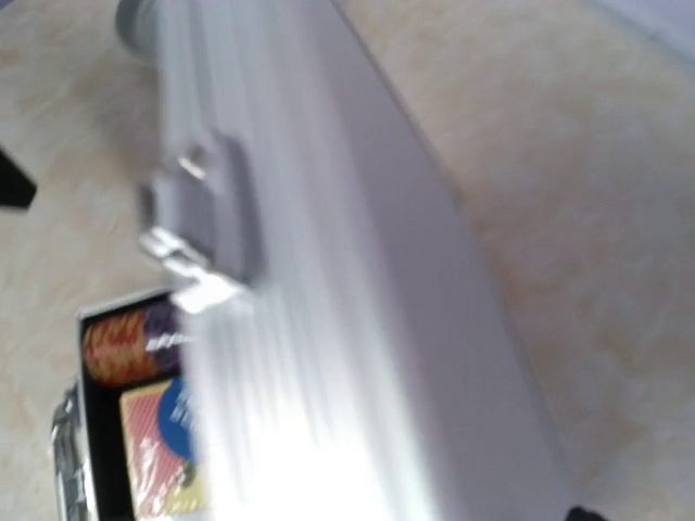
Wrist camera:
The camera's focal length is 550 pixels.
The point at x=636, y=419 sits 27.1 cm from the camera.
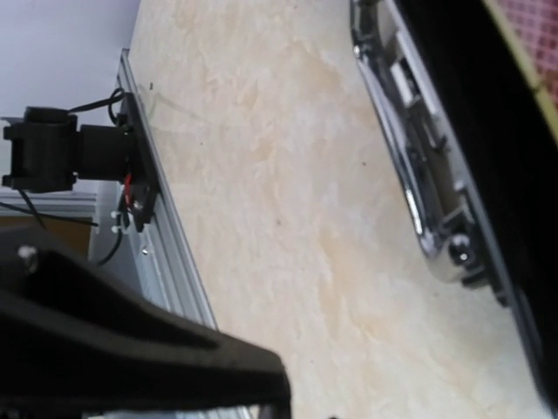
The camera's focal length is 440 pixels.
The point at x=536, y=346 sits 7.8 cm from the camera.
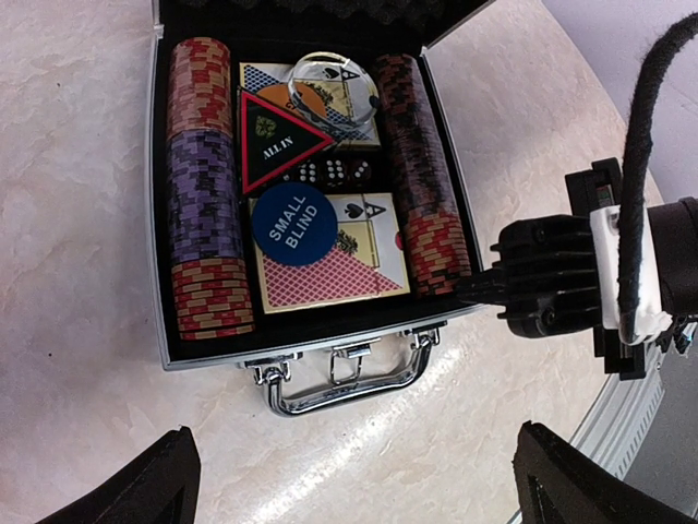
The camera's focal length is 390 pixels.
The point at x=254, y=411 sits 20.9 cm from the camera.
